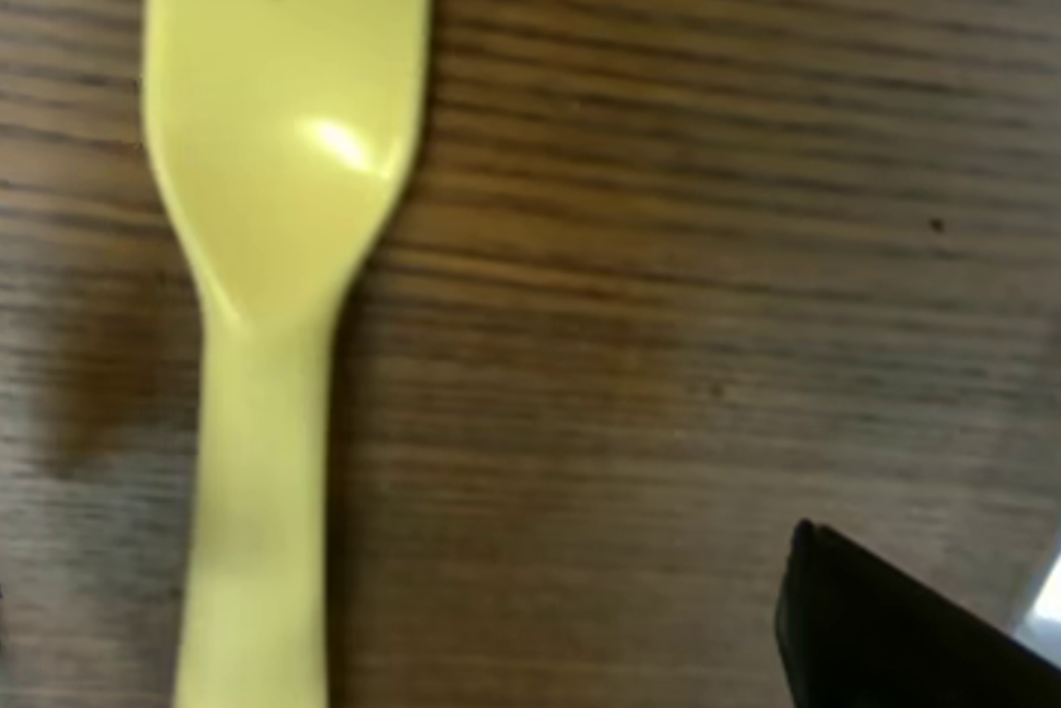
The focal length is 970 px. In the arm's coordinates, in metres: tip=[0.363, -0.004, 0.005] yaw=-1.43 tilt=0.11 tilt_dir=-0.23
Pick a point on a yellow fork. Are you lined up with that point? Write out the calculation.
Yellow fork: at (286, 19)
Spot straight below the gripper: (377, 476)
Error right in the image ≈ -0.009 m
Error up in the image ≈ 0.053 m
Image right, in the arm's axes = (cos(yaw), sin(yaw)) = (cos(-1.43), sin(-1.43)) = (0.140, -0.990)
Image up, in the arm's axes = (-sin(yaw), cos(yaw)) = (0.990, 0.140)
Move = error right · image right + error up · image up = -0.009 · (0.140, -0.990) + 0.053 · (0.990, 0.140) = (0.051, 0.016) m
Target = tip + move = (0.363, -0.004) + (0.051, 0.016) = (0.414, 0.012) m
Distance to move = √(0.051² + 0.016²) = 0.053 m
Lined up (within 0.02 m)? 0.053 ≥ 0.02, so no
